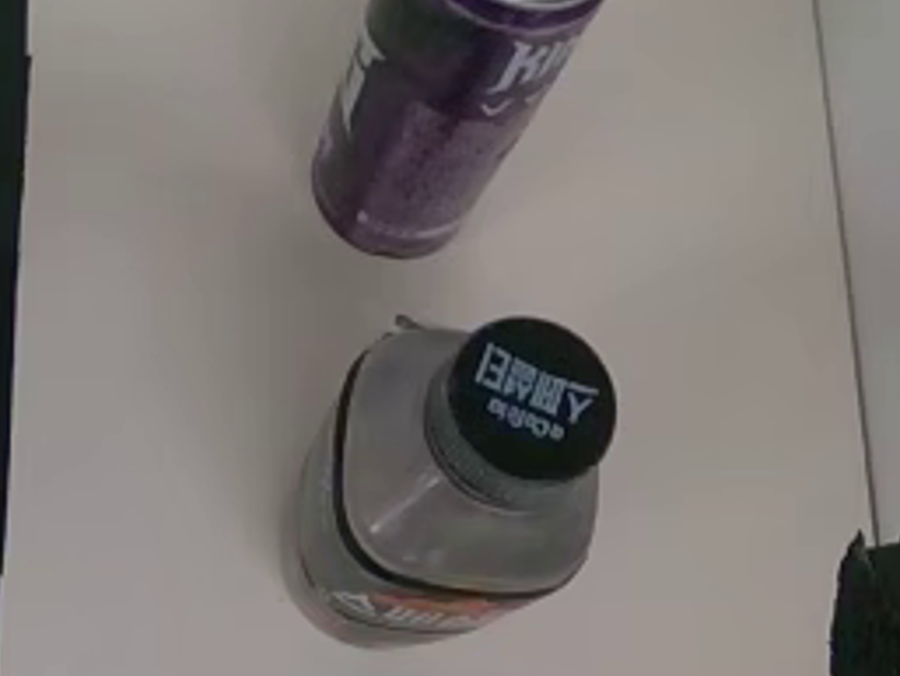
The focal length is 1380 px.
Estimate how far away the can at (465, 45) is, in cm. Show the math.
Actual size ≈ 5.3 cm
Endpoints: (368, 11), (553, 76)
Apparent size = sqrt((553 - 368)^2 + (76 - 11)^2) = 196 px
Depth = focal length * actual size / apparent size = 1380 * 5.3 / 196 = 37.3 cm
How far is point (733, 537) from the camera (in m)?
0.487
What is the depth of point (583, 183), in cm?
50.6
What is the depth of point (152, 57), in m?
0.474
